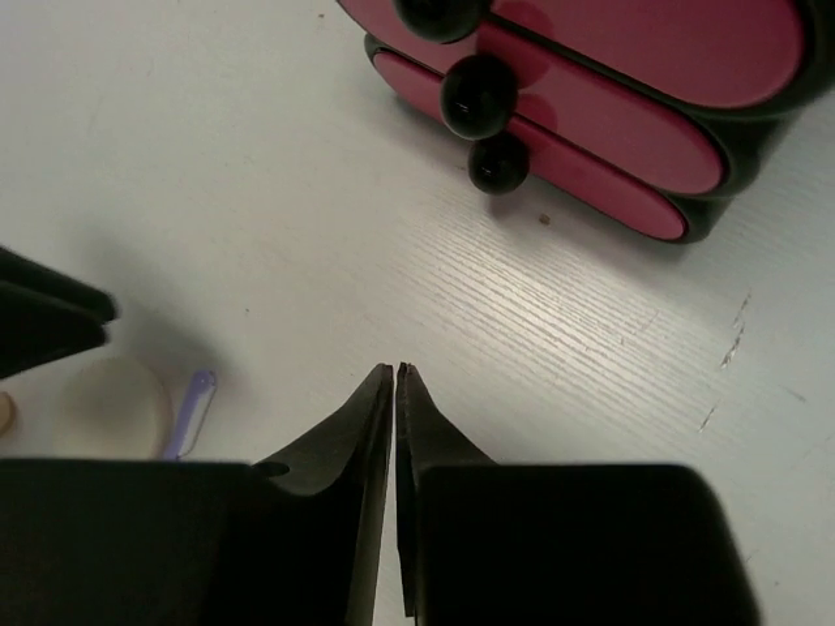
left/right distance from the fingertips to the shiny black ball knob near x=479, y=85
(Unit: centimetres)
right: 2.8 cm
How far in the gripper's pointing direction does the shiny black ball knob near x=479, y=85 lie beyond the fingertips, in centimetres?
around 10.4 cm
